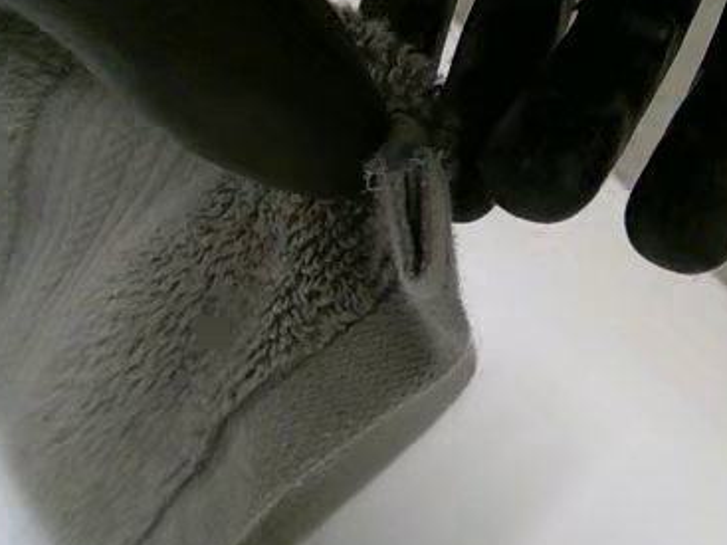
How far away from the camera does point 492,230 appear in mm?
513

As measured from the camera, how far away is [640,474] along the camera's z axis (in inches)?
16.16

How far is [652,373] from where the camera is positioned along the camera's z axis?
48.6cm

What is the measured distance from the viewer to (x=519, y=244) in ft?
1.693

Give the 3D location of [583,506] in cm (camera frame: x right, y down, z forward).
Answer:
(10.8, 11.5, 37.4)

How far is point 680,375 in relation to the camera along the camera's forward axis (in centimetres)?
50.1

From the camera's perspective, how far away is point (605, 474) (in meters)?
0.398

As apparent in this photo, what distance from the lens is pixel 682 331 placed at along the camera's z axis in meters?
0.541

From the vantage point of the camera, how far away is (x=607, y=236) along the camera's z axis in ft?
1.919

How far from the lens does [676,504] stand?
0.407m

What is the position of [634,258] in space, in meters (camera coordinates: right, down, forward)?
(0.208, -0.011, 0.582)
